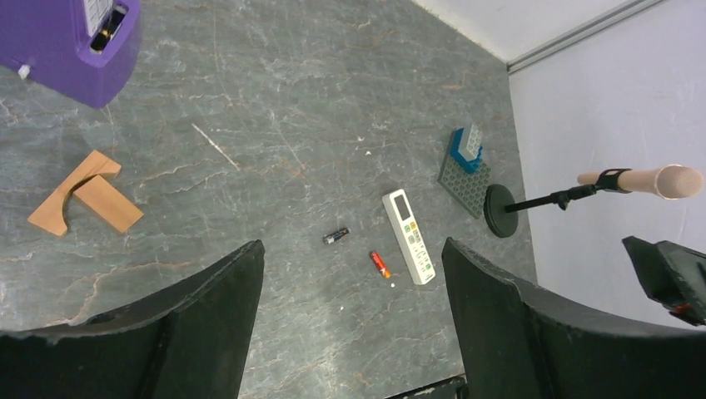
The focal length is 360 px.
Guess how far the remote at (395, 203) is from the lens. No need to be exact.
548 mm
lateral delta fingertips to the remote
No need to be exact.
60 mm to the right
